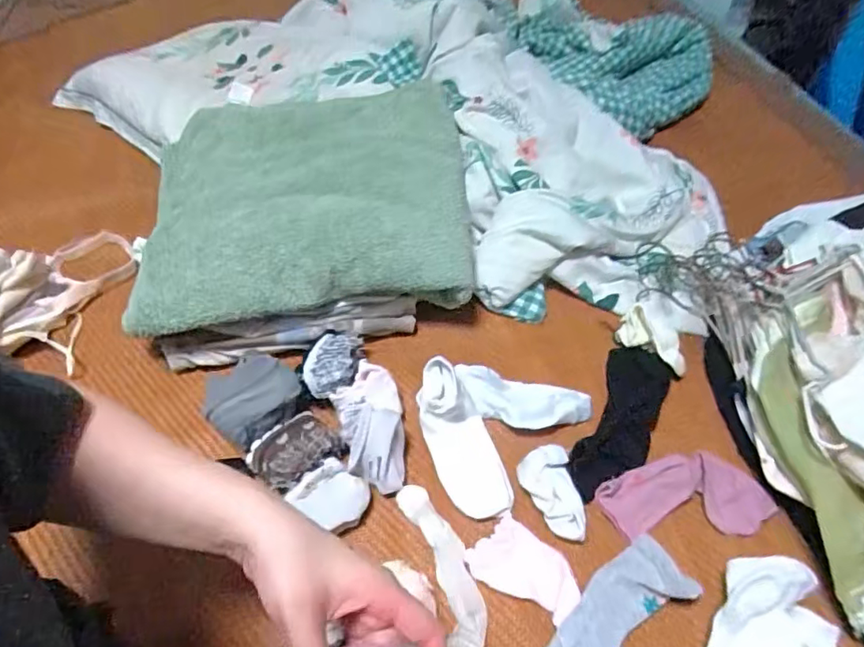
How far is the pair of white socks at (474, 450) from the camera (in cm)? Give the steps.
Edges: (418, 411), (592, 411)
Real size ≈ 18.3 cm
Size in the image = 592 − 418 = 174 px
Focal length ≈ 550 px
Depth = focal length × real size / size in the image = 550 × 18.3 / 174 = 57.8 cm
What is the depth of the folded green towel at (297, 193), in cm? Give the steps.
Edges: (127, 302), (474, 253)
Real size ≈ 46.0 cm
Size in the image = √((474 − 127)² + (302 − 253)²) = 350 px
Depth = focal length × real size / size in the image = 550 × 46.0 / 350 = 72.3 cm
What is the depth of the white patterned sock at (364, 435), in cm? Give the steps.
Edges: (359, 362), (394, 493)
Real size ≈ 14.0 cm
Size in the image = √((394 − 359)² + (493 − 362)²) = 136 px
Depth = focal length × real size / size in the image = 550 × 14.0 / 136 = 56.6 cm
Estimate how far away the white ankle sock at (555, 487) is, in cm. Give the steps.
Edges: (541, 446), (571, 541)
Real size ≈ 9.9 cm
Size in the image = √((571 − 541)² + (541 − 446)²) = 100 px
Depth = focal length × real size / size in the image = 550 × 9.9 / 100 = 54.5 cm
